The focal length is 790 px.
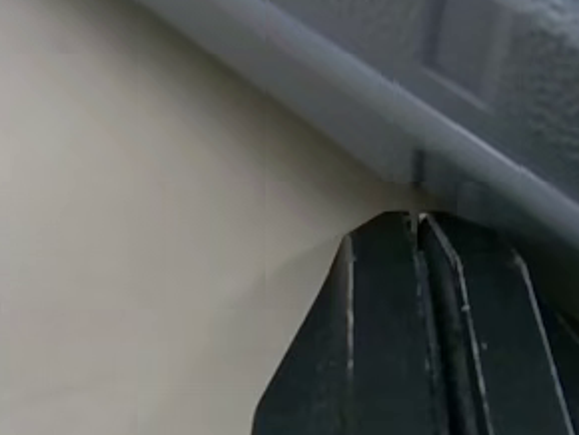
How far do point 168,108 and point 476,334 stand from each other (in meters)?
0.07

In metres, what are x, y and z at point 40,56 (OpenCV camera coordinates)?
(-0.038, -0.025, 0.130)

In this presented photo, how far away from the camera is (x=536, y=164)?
0.07 m

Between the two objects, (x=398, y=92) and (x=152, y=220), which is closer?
(x=398, y=92)

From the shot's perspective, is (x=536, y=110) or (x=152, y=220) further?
(x=152, y=220)

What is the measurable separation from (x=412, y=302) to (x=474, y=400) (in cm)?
1.1

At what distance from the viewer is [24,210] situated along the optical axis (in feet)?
0.37

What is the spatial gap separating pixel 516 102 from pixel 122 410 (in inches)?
2.32

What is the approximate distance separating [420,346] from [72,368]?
0.05 m

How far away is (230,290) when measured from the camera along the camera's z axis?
0.333 feet

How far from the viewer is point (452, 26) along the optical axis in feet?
0.23

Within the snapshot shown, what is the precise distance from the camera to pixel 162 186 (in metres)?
0.11

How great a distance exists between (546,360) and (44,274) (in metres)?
0.07

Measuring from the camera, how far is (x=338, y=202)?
106 millimetres

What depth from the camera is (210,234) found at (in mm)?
107

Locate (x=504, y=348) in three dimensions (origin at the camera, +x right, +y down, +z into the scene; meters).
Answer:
(0.017, 0.010, 0.061)

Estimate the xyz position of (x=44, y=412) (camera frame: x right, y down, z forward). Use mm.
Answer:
(-29, 24, 98)

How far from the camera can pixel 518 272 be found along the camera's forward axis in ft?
0.23

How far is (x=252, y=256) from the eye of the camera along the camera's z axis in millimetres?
104
